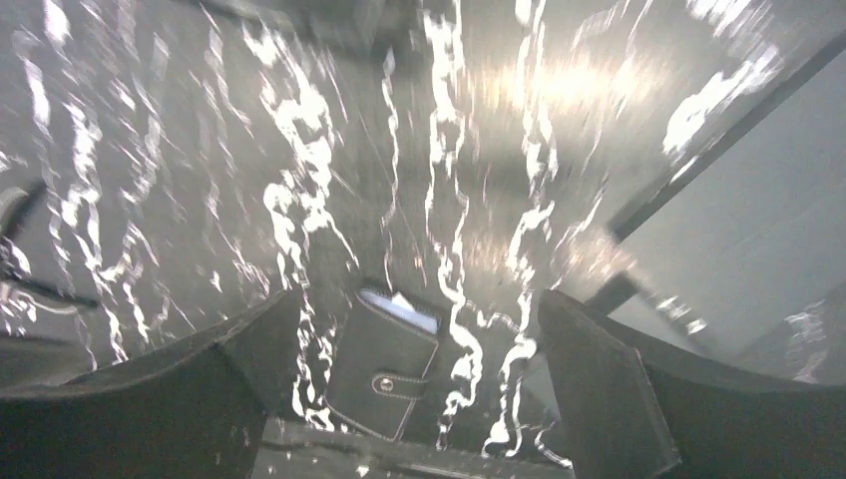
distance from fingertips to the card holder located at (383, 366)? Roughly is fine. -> 9in
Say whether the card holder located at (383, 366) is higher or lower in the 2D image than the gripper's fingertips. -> lower
